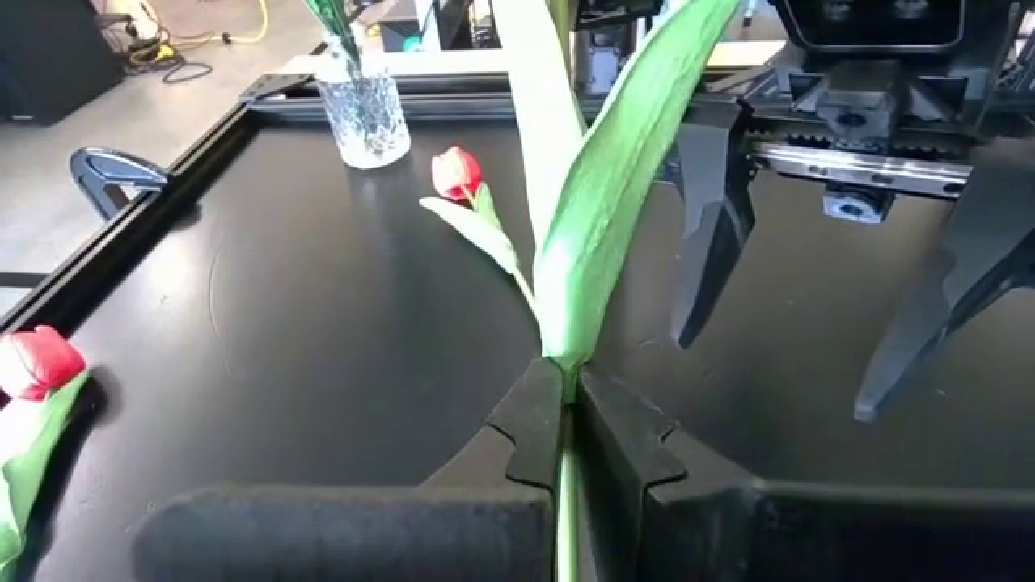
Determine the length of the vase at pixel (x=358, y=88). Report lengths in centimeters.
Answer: 9.2 centimeters
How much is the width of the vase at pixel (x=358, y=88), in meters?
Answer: 0.060 meters
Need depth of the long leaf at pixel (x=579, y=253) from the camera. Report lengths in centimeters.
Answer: 10.0 centimeters
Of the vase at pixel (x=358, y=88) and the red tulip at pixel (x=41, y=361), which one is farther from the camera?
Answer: The vase
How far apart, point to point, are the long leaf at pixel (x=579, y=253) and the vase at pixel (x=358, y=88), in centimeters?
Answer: 38.2 centimeters
